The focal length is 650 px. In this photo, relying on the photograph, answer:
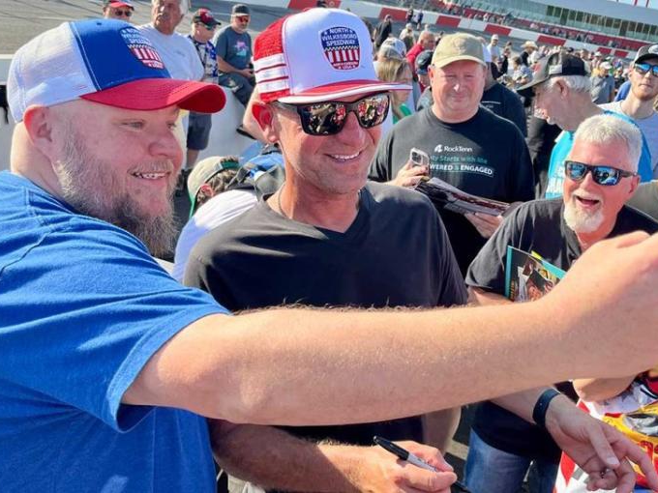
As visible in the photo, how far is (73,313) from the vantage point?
885 mm

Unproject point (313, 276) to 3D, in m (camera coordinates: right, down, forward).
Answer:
(-0.04, 0.09, 1.85)

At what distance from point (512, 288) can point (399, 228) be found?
714mm

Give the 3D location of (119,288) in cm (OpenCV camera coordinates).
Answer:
(-29, 6, 91)

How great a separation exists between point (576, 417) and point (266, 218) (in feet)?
3.39

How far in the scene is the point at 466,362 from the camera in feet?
2.42

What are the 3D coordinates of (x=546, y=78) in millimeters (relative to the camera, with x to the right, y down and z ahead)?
(1621, -1253, 4754)

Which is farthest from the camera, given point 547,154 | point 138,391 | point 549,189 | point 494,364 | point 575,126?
point 547,154

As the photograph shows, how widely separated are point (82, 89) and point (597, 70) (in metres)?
12.7

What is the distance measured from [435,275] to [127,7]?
5962 millimetres

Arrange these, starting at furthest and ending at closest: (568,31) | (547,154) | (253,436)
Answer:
(568,31)
(547,154)
(253,436)

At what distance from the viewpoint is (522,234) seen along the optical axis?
8.25ft

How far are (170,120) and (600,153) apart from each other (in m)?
1.68

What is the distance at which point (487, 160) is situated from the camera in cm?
356

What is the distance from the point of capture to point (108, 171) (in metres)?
1.37

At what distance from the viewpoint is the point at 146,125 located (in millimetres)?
1452

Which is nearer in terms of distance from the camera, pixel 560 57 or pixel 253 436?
pixel 253 436

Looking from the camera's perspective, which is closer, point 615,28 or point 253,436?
point 253,436

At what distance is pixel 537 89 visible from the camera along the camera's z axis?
16.2ft

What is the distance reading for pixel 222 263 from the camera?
185 cm

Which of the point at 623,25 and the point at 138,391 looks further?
the point at 623,25

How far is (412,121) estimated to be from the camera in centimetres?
386

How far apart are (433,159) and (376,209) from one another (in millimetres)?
1717
